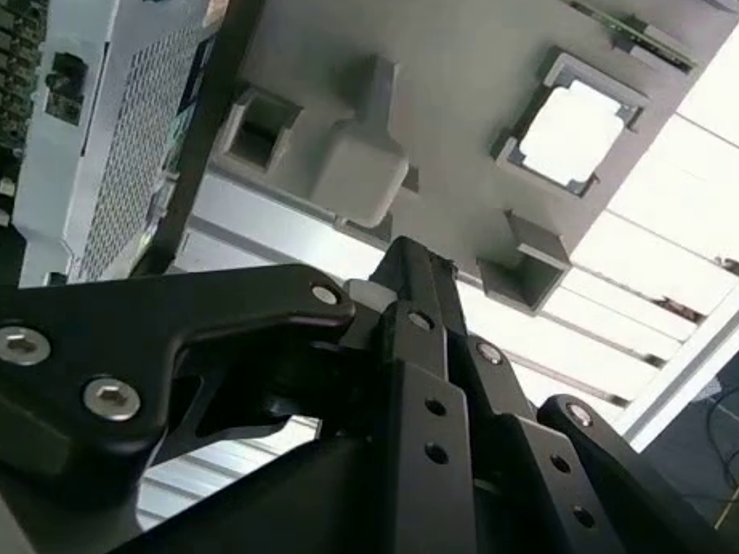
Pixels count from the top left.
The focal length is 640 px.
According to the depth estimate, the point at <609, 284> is 0.399 meters from the camera.
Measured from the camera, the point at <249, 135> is 0.333 meters away.
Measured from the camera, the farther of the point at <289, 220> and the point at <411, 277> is the point at <289, 220>.
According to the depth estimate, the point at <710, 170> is 0.360 meters from the camera.
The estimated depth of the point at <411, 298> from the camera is 0.135 meters.
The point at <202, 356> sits 0.092 meters from the camera.
